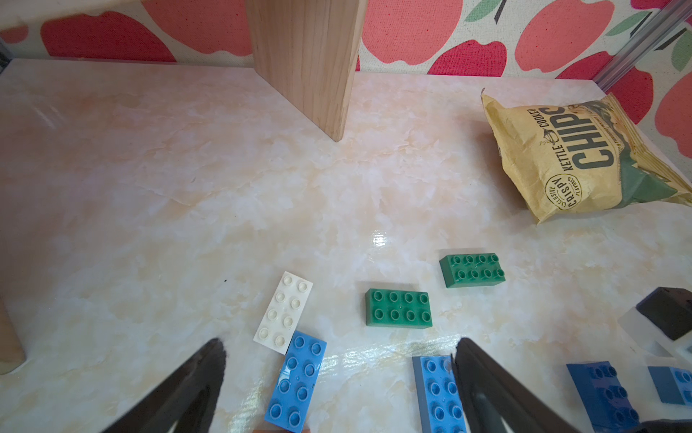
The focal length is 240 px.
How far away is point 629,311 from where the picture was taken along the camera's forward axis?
0.30m

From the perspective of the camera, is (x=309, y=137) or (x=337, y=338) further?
(x=309, y=137)

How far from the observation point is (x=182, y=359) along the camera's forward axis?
0.22 m

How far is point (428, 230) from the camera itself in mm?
316

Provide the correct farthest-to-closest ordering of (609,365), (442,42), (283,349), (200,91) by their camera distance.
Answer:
(442,42) > (200,91) > (609,365) > (283,349)

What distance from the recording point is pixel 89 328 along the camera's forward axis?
0.715 ft

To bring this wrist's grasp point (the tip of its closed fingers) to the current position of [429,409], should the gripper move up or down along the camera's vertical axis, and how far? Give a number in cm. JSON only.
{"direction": "down", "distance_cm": 10.7}

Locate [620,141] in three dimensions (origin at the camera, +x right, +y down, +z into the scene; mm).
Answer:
(375, -88, 324)

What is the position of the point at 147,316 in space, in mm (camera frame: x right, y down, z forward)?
(-183, 92, 229)

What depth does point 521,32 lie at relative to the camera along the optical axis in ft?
1.60

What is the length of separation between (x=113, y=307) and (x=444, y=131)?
48.4 centimetres

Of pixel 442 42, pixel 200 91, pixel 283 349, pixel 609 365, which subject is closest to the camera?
pixel 283 349

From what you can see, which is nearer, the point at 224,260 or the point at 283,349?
the point at 283,349

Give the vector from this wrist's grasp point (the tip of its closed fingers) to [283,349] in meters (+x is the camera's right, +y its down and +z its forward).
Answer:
(-0.052, 0.063, 0.118)

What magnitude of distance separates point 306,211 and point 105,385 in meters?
0.23

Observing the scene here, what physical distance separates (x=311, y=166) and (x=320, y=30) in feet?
0.49

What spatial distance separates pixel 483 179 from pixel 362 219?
209 millimetres

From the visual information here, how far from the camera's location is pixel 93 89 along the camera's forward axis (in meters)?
0.35

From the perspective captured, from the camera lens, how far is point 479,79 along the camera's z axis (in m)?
0.51

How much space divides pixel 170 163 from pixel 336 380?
309mm

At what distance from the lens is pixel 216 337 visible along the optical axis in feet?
0.75

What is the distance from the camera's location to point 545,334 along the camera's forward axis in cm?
27.1

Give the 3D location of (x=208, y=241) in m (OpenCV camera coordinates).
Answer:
(-0.148, 0.031, 0.270)

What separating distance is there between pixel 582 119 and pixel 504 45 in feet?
0.86

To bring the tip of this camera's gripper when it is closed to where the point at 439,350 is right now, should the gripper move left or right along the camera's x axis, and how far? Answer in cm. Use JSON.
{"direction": "right", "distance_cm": 10.1}

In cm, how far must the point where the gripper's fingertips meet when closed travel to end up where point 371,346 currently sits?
16.7
